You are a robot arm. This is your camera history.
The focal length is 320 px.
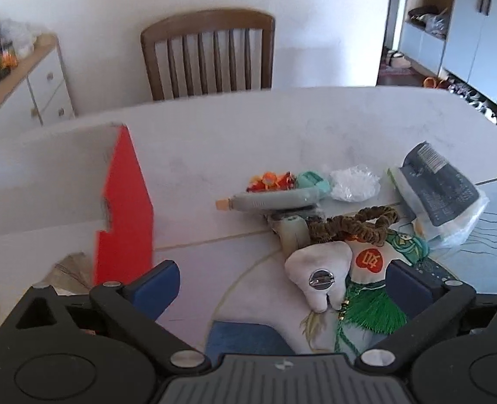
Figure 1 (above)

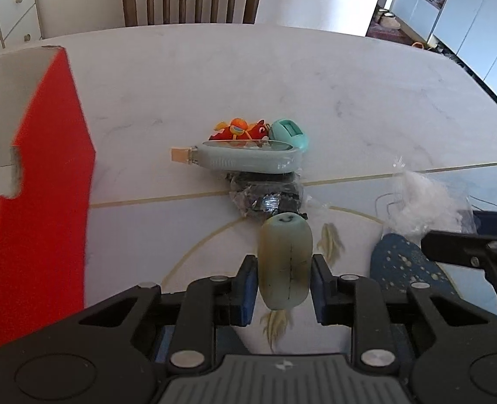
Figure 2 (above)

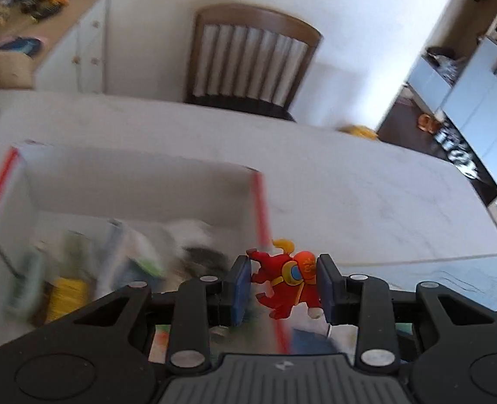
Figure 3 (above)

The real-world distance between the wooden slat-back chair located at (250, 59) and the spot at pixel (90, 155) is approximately 95 centimetres.
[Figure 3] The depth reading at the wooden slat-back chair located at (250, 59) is 112 centimetres.
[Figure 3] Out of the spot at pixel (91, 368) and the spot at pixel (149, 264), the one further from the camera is the spot at pixel (149, 264).
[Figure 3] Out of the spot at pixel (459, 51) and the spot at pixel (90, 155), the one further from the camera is the spot at pixel (459, 51).
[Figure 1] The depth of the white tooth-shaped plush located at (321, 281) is 24 centimetres.
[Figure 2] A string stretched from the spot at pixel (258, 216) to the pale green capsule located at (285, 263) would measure 11 centimetres.
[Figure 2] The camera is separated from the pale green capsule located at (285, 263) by 14 centimetres.
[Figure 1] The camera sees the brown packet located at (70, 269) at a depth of 25 centimetres.
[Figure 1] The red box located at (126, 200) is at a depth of 25 centimetres.
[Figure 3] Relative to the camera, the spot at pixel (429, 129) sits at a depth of 241 centimetres.
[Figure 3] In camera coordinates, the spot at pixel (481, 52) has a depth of 188 centimetres.
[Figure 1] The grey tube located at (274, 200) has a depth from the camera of 30 centimetres.
